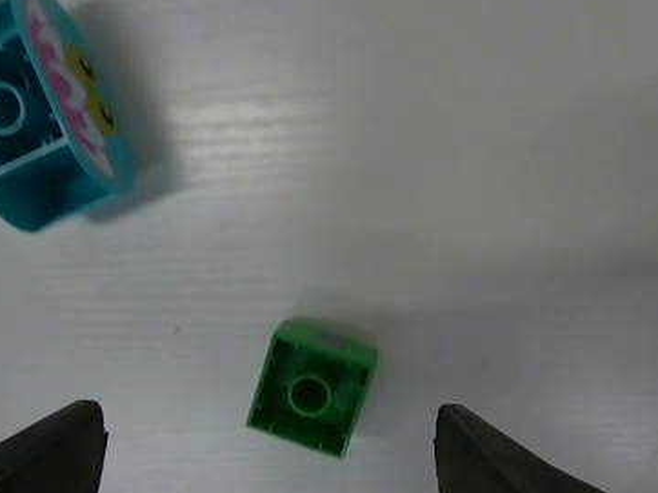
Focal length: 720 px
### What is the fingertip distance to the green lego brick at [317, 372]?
The fingertips are 6.9 cm from the green lego brick at [317, 372].

